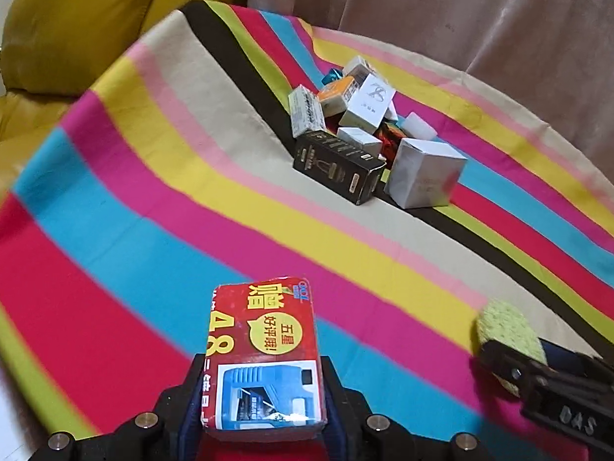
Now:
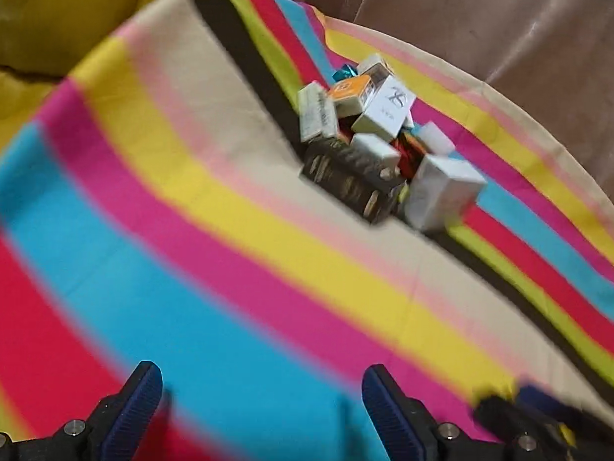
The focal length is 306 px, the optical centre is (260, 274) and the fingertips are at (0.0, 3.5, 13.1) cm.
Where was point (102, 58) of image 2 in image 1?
[115, 75]
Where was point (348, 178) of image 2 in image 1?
[332, 164]
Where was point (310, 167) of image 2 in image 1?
[300, 157]
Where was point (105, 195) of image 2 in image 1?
[120, 189]
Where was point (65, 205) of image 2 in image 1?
[87, 197]
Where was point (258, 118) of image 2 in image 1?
[252, 119]
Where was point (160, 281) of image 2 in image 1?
[171, 252]
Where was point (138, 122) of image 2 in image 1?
[149, 128]
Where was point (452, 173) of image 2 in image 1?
[428, 150]
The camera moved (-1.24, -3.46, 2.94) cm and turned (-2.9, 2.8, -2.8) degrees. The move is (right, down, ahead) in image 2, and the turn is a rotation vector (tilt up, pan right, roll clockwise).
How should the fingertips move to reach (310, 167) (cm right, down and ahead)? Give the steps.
Same point in image 1: (300, 157)
Lens distortion: small
Without the rotation = (300, 157) rotated by (2.9, -2.8, 2.8) degrees = (292, 141)
Parallax in y = 141 - 167 = -26 px
Pixels from centre = 141 - 274 = -133 px
Depth = (focal length * move down - pixels from centre * move ahead) / parallax = (306 * (-3.46) - (-133) * 2.94) / (-26) = (-1058.76 - (-391.02)) / (-26) = -667.74 / (-26) = 25.7 cm
Right of the camera ≈ 4.5 cm
Down from the camera ≈ -9.5 cm
Offset = (right, down, depth) - fingertips = (4.5, -9.5, 25.7) - (0.0, 3.5, 13.1) = (4.5, -13.0, 12.6) cm
Between the fingers? no
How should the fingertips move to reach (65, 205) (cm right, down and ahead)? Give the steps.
Same point in image 1: (87, 197)
Lens distortion: too large to triangulate
Depth by eye ≈ 18.9 cm
Right of the camera ≈ -14.5 cm
Down from the camera ≈ -5.1 cm
Offset = (right, down, depth) - fingertips = (-14.5, -5.1, 18.9) - (0.0, 3.5, 13.1) = (-14.5, -8.6, 5.8) cm
Between the fingers? no
